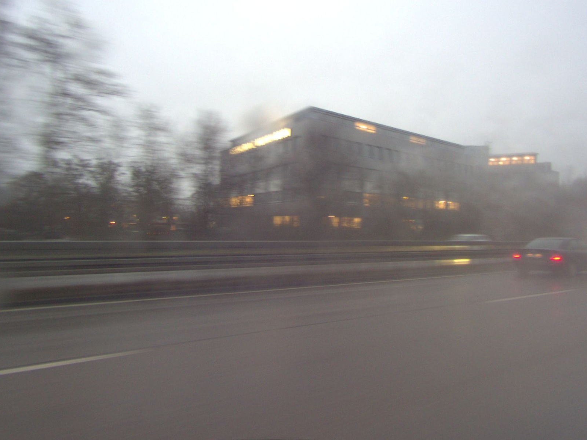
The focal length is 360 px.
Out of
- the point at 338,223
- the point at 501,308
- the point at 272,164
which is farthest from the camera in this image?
the point at 338,223

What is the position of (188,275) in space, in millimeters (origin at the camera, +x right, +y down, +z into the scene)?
(-2962, 1494, 10029)

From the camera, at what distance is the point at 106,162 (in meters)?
30.9

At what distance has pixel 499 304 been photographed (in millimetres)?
7697

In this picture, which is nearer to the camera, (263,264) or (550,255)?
(263,264)

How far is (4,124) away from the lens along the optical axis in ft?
87.9

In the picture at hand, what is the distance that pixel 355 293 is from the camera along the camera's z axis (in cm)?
816

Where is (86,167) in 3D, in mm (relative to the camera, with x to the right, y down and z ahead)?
(-17981, -4412, 30585)

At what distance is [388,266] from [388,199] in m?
25.9

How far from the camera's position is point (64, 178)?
91.5 feet

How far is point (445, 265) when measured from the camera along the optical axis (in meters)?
15.1

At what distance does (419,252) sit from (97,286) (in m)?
11.0

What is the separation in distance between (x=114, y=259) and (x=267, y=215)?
22584 millimetres

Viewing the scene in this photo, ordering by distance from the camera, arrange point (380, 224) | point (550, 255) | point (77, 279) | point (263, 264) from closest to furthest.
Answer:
point (77, 279) → point (263, 264) → point (550, 255) → point (380, 224)

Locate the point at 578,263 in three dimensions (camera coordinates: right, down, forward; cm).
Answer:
(1032, 151, 1366)

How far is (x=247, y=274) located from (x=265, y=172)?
23.9 m

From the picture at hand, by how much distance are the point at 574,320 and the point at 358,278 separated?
5.35 m

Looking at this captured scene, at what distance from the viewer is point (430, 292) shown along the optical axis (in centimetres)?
901

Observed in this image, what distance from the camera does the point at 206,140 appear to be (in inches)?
1176

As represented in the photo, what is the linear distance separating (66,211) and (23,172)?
13.7 feet

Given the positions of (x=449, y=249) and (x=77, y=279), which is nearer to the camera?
(x=77, y=279)

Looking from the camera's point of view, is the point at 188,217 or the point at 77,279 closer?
the point at 77,279

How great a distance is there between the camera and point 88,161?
92.8ft
